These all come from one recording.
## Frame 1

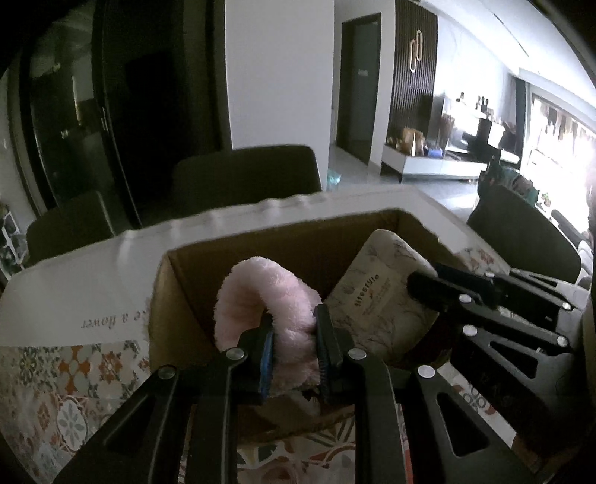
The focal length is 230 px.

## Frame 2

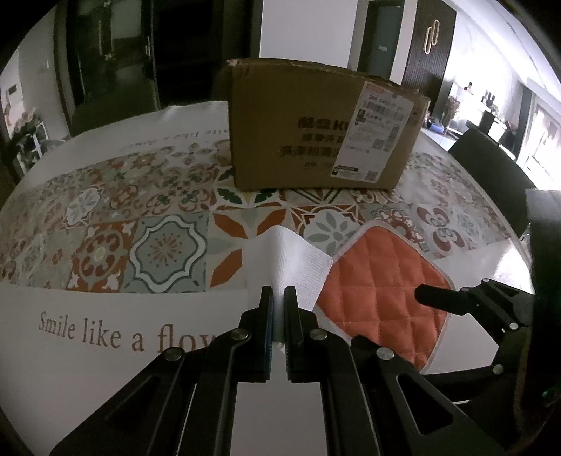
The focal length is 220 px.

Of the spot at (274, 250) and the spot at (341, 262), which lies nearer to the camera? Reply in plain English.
Pretty sure it's the spot at (274, 250).
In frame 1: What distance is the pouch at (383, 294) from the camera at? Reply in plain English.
14.8 centimeters.
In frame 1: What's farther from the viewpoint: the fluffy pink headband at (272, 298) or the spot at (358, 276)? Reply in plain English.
Farther: the spot at (358, 276)
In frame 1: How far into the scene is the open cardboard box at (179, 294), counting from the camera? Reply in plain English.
I'd estimate 18.1 centimeters.
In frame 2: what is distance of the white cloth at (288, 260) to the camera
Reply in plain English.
Looks like 13.4 centimeters.
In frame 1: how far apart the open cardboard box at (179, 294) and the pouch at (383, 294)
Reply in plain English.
Best guess: 16.7 centimeters.
